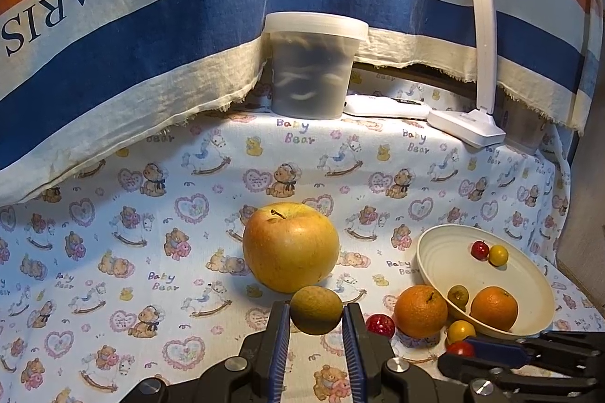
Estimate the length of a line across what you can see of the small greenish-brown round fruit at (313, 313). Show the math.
Physical size ≈ 2.2 cm
Opposite edges: (307, 333), (322, 287)
Apparent size = √((322 - 307)² + (333 - 287)²) = 48 px
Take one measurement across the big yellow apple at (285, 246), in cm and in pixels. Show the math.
Physical size ≈ 8.3 cm
Opposite edges: (246, 262), (334, 227)
Apparent size = √((334 - 246)² + (262 - 227)²) = 95 px
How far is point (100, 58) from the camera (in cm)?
14.2
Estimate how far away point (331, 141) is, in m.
0.265
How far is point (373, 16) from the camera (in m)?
0.245
